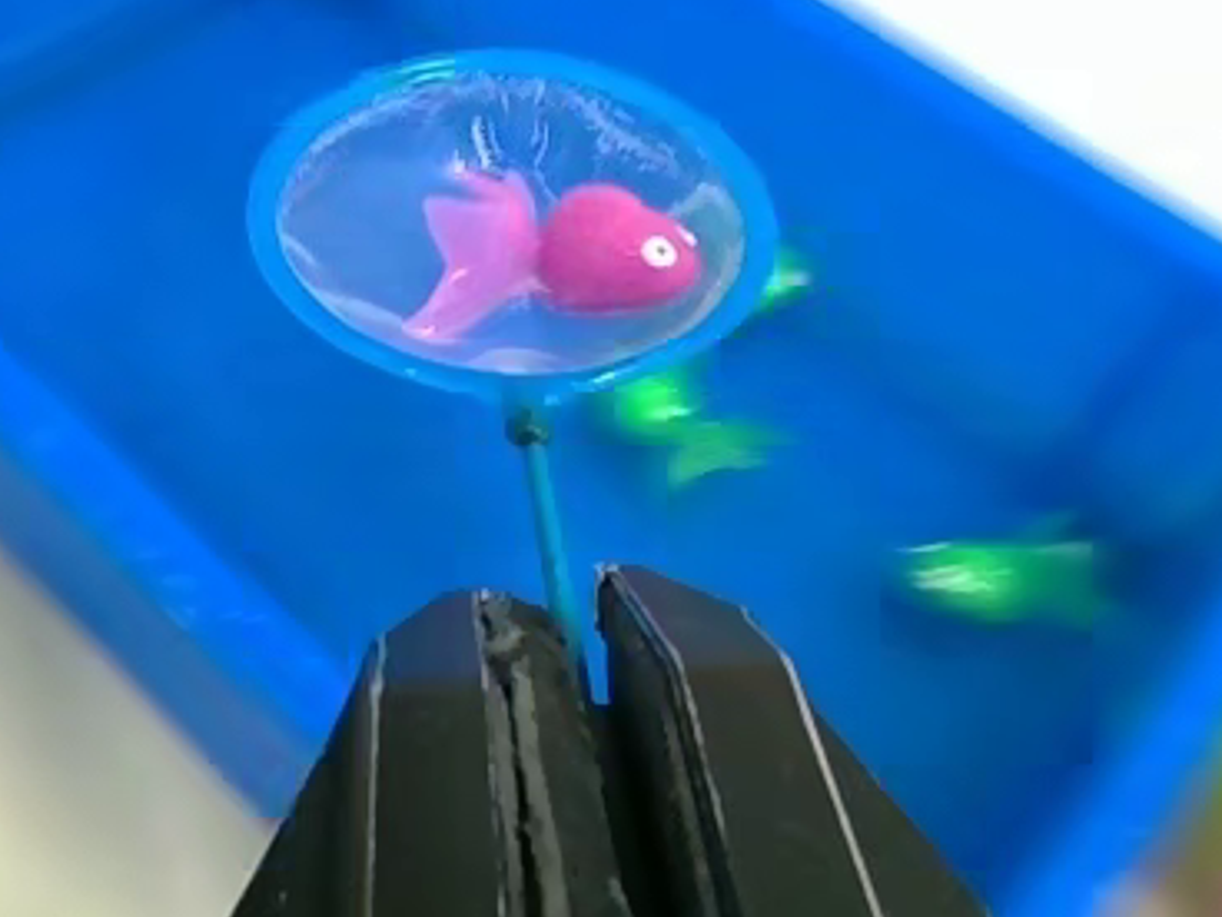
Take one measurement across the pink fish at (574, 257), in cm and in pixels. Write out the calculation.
Physical size ≈ 3.9 cm
Edge pixels: (443, 257), (698, 257)
Size in the image = 698 − 443 = 255 px
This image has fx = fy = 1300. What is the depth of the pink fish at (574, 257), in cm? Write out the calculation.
Depth = focal length × physical size ÷ size in the image = 1300 × 3.9 ÷ 255 = 19.9 cm
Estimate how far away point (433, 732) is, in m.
0.07
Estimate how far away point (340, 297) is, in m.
0.19
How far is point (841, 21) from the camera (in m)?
0.27
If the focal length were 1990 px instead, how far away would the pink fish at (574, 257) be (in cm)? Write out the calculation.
Depth = focal length × physical size ÷ size in the image = 1990 × 3.9 ÷ 255 = 30.4 cm
